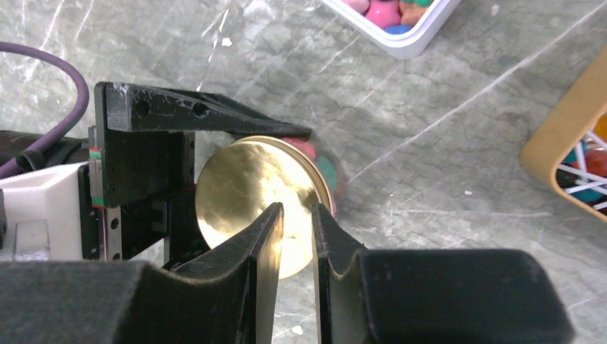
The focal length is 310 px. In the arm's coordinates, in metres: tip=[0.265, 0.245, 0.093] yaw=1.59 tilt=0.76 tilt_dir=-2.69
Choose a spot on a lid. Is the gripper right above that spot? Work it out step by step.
Lid: pixel (260, 193)
Spot straight below the gripper: (344, 175)
Gap right in the picture ≈ -0.028 m
Gap up in the picture ≈ 0.002 m
Picture right, in the arm's axes = (cos(yaw), sin(yaw)) = (cos(1.59), sin(1.59)) = (-0.019, 1.000)
Picture up, in the arm's axes = (-sin(yaw), cos(yaw)) = (-1.000, -0.019)
Move = gap right × picture right + gap up × picture up = -0.028 × (-0.019, 1.000) + 0.002 × (-1.000, -0.019) = (-0.001, -0.028) m
Target = tip + move = (0.265, 0.245) + (-0.001, -0.028) = (0.264, 0.217) m
Length of the move = √((-0.001)² + (-0.028)²) = 0.028 m
Lined up (within 0.02 m)? 0.028 ≥ 0.02, so no
